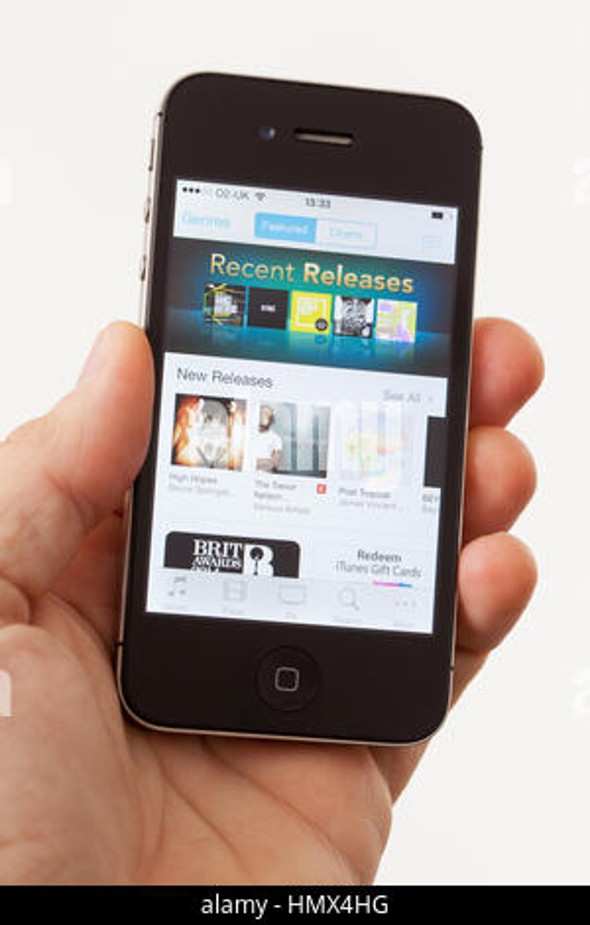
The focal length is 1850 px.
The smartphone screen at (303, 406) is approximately 5 centimeters in width.
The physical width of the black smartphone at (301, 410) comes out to 5 centimeters.
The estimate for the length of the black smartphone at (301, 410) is 11 centimeters.
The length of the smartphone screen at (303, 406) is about 7 centimeters.
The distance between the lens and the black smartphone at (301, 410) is 32 centimeters.
